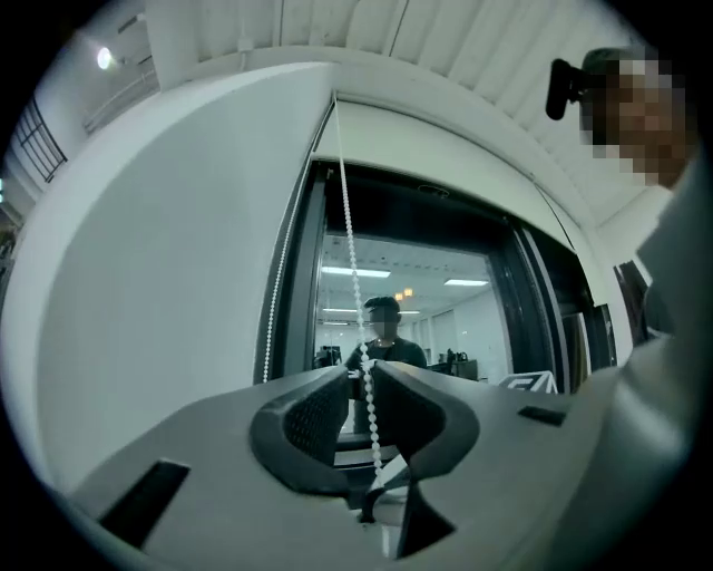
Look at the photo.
The depth at pixel x=325, y=400 is 0.074 meters.
The camera sees pixel x=305, y=281 at a depth of 0.308 meters.
Going straight from pixel x=325, y=400 to pixel x=294, y=321 covers 0.222 meters.
Of pixel x=310, y=359 and pixel x=423, y=216, the lower depth value goes to pixel x=310, y=359.
The range from the camera to pixel x=294, y=321 is 0.276 meters.
